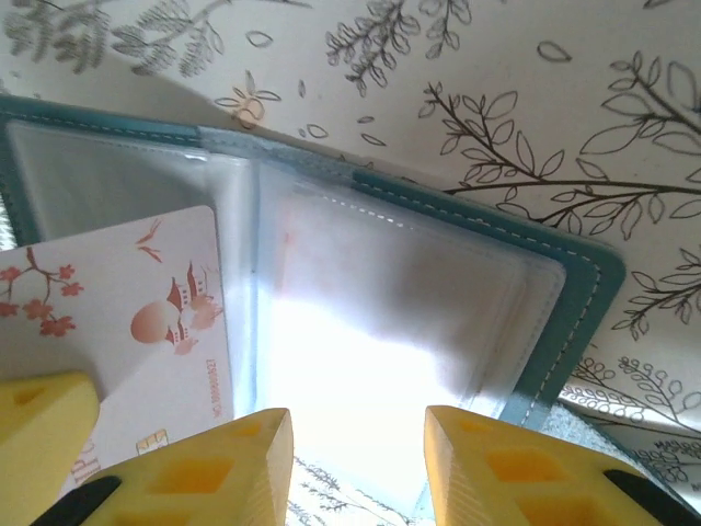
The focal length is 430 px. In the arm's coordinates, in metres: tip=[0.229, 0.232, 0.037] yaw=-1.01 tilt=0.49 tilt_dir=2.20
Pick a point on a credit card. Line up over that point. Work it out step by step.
Credit card: at (142, 318)
Where the gripper would land: (395, 369)
Error right in the picture: about -0.055 m
Error up in the picture: about 0.017 m
Picture right, in the arm's axes = (cos(yaw), sin(yaw)) = (cos(-1.01), sin(-1.01)) = (0.532, -0.847)
Picture up, in the arm's axes = (-sin(yaw), cos(yaw)) = (0.847, 0.532)
Move = error right * picture right + error up * picture up = -0.055 * (0.532, -0.847) + 0.017 * (0.847, 0.532) = (-0.015, 0.056) m
Target = tip + move = (0.229, 0.232) + (-0.015, 0.056) = (0.214, 0.288) m
Length of the move = sqrt((-0.015)^2 + 0.056^2) = 0.058 m
Lined up already (within 0.02 m)? 0.058 >= 0.02, so no
